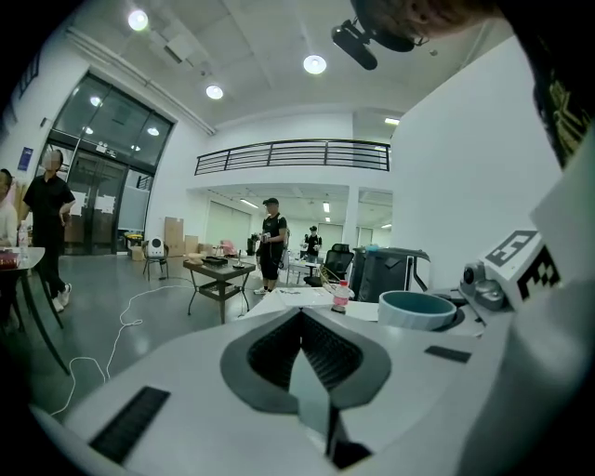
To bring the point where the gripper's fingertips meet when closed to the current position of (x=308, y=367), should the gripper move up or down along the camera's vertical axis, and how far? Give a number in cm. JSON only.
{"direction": "down", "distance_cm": 24.9}

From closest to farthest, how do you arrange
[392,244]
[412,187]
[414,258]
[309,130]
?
1. [414,258]
2. [412,187]
3. [392,244]
4. [309,130]

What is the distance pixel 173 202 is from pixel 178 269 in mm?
2417

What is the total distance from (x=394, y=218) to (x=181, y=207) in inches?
240.93

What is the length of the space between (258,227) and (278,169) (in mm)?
3939

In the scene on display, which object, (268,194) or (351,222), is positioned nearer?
(351,222)

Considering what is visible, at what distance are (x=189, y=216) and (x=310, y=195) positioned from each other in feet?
14.16

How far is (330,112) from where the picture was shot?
3172mm

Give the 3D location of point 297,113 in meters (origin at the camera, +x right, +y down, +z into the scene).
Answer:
(0.000, -3.837, 3.420)

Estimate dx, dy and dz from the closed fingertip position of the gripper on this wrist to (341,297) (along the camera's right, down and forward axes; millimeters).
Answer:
(161, 167, 399)

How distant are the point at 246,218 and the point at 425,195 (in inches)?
295.29

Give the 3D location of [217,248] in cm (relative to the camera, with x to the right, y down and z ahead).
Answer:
(-323.7, 34.7, 517.4)

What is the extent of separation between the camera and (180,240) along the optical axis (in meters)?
3.89

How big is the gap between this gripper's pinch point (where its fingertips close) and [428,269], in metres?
1.69

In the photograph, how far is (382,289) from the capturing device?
1.20 meters

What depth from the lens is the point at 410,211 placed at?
1870 millimetres

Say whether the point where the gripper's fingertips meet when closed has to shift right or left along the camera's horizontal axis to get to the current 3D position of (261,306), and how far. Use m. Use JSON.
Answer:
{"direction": "left", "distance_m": 0.161}

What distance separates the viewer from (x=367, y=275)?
1.43m

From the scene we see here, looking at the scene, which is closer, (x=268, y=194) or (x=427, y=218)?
(x=427, y=218)

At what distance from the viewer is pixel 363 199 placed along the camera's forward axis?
3562mm

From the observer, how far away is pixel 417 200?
165.4 cm

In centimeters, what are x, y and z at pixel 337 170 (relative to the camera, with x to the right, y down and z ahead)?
(88.8, -154.7, 287.6)

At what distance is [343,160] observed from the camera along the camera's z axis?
117.67 inches

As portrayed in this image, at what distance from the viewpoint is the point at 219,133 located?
4.07 meters

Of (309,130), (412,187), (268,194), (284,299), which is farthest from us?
(268,194)

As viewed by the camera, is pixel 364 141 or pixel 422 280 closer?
pixel 422 280

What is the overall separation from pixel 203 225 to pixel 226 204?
1.47 m
